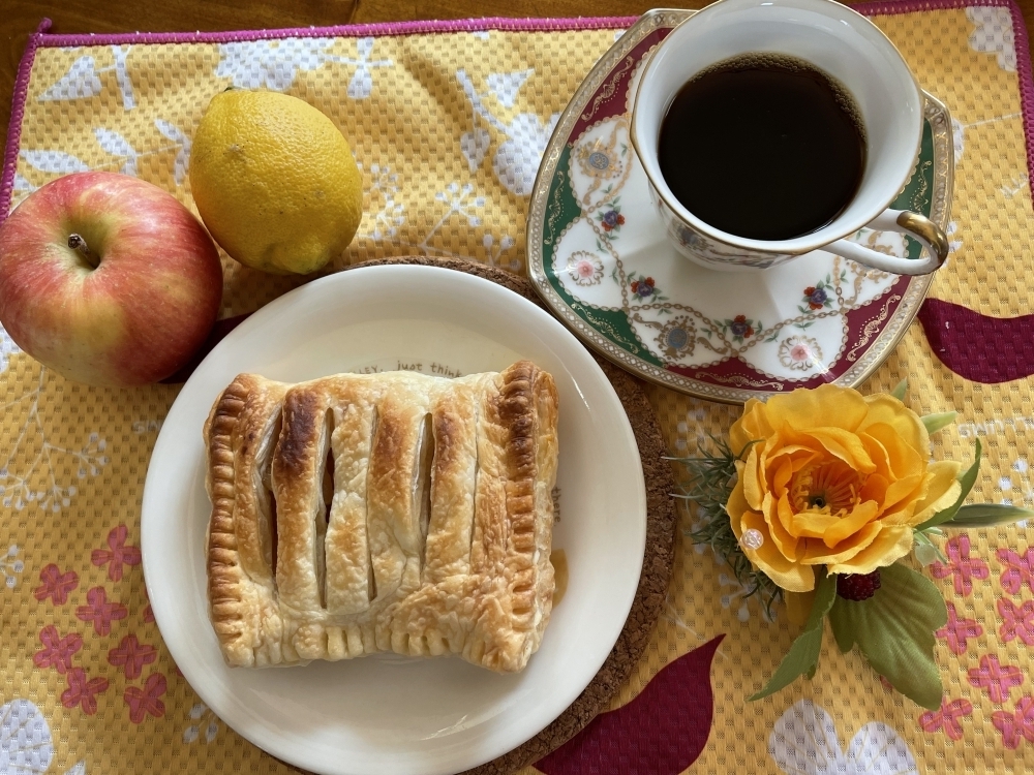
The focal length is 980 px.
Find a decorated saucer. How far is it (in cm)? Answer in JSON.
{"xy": [689, 299], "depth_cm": 36.9}
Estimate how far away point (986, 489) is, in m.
0.373
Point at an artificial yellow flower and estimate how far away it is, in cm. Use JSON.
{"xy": [831, 484], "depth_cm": 32.7}
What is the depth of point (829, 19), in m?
0.318
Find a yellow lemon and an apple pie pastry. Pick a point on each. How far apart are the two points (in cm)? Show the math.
Yellow lemon: at (275, 181), depth ≈ 33.4 cm
Apple pie pastry: at (382, 516), depth ≈ 33.1 cm
Gap across the image ≈ 12.0 cm
Depth gap = 33.4 - 33.1 = 0.3 cm
Straight-line distance = √(gap across the image² + depth gap²) = √(12.0² + 0.3²) = 12.0 cm
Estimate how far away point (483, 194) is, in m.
0.397
